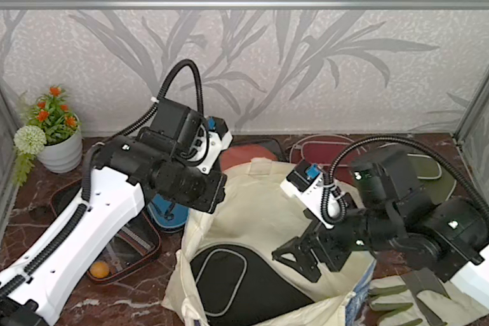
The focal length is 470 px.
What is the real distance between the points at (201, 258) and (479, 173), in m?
0.772
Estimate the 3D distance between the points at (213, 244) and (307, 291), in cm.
21.6
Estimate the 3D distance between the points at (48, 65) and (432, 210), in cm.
90.9
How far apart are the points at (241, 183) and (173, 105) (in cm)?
26.0
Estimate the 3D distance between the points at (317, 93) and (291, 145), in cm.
14.6
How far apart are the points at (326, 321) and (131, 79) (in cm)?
75.6
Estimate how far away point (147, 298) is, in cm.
94.8
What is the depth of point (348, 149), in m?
0.602
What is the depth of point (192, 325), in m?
0.697
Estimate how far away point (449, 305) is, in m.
0.929
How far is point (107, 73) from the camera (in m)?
1.127
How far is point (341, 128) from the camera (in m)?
1.254
